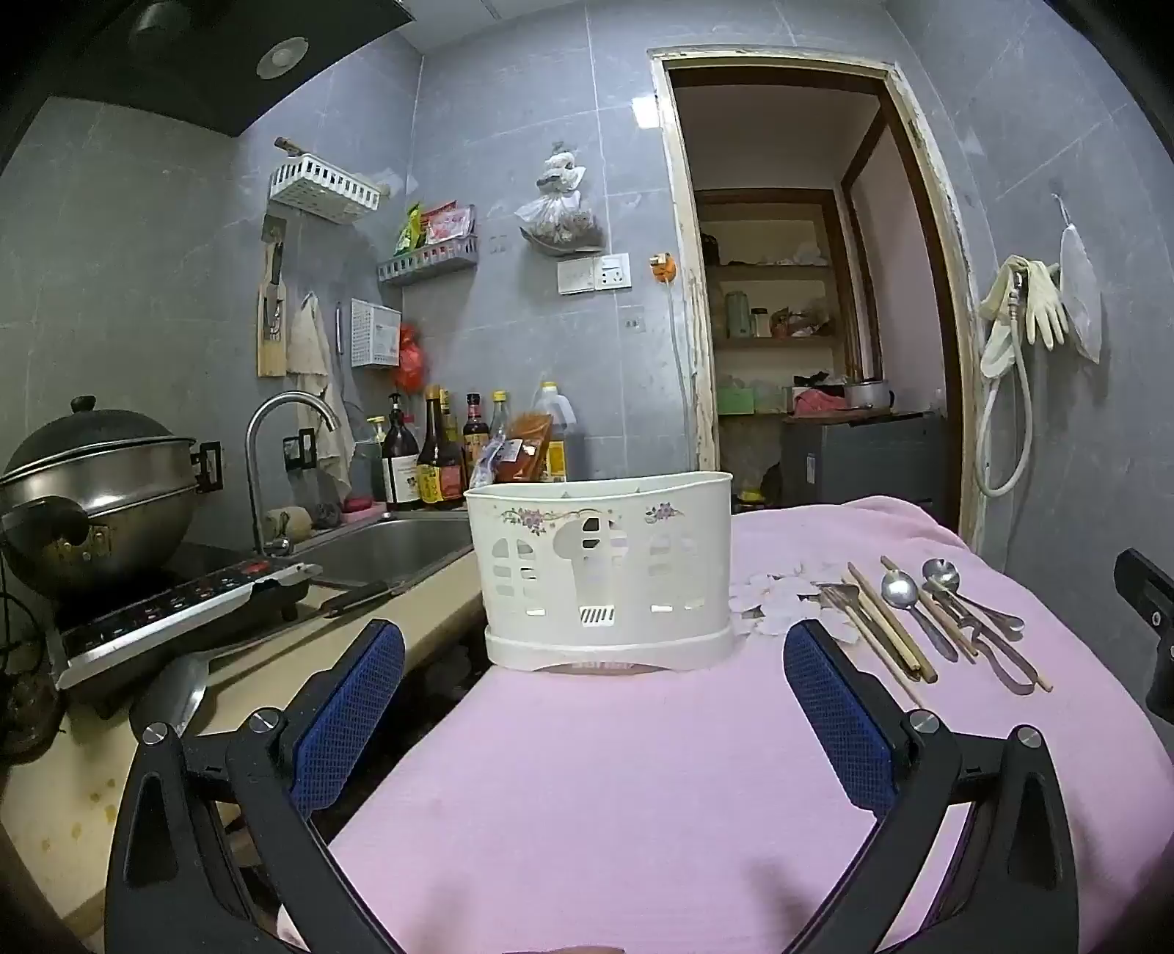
<question>Which is nearer to us in this shot, the sink at (389, 547) or the tap at (253, 471)?</question>
<answer>The tap</answer>
<question>Determine whether the cream plastic utensil holder at (602, 573) is wider than 2.9 inches. Reply YES or NO.</question>
<answer>YES</answer>
<question>farther from camera: the pink cloth at (624, 771) or the cream plastic utensil holder at (602, 573)?</question>
<answer>The cream plastic utensil holder</answer>
